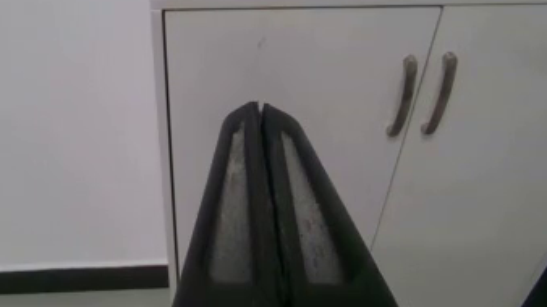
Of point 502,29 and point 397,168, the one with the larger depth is point 397,168.
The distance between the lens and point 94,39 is 737 mm.
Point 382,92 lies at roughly 533 mm from the camera.
